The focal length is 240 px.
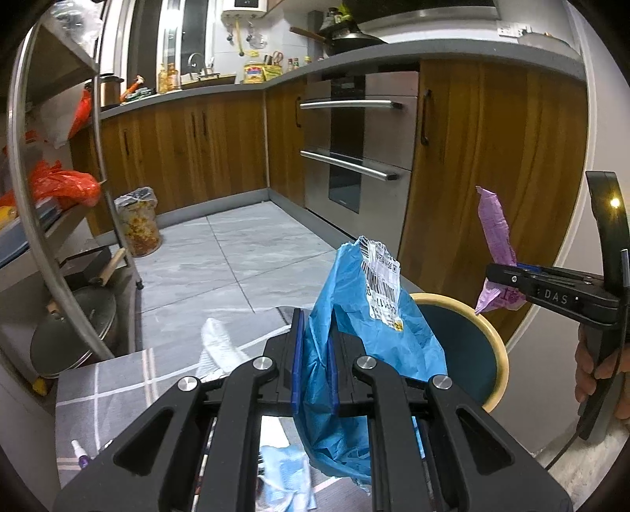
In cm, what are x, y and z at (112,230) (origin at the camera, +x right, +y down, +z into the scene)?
(-122.5, -16.3, 109.7)

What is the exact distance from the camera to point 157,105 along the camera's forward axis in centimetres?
92.7

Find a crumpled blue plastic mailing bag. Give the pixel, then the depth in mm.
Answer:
(378, 335), 124 mm

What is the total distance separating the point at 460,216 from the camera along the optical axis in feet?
1.68

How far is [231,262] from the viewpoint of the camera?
99.7 centimetres

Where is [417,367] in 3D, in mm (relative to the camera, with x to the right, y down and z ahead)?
(66, 69, 131)

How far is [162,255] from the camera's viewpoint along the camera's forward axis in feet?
3.44

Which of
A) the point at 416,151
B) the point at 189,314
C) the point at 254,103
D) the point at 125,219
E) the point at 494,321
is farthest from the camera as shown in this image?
the point at 254,103

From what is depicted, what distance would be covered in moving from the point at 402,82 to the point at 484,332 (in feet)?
2.08

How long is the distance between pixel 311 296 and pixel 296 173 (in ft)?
2.21

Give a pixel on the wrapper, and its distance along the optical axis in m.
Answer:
(494, 236), 0.188 m

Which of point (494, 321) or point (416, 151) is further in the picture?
point (416, 151)

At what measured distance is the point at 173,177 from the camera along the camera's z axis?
1198 millimetres

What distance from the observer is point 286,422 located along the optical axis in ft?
0.85

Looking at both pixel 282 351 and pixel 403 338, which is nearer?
pixel 282 351

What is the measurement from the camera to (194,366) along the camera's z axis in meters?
0.33

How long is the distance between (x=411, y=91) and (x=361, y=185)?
0.38 meters

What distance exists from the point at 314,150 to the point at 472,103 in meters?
0.72

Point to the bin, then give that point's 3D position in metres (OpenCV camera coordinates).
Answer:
[498, 347], at (0.318, 0.153, 0.302)

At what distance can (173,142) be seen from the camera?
3.590 feet
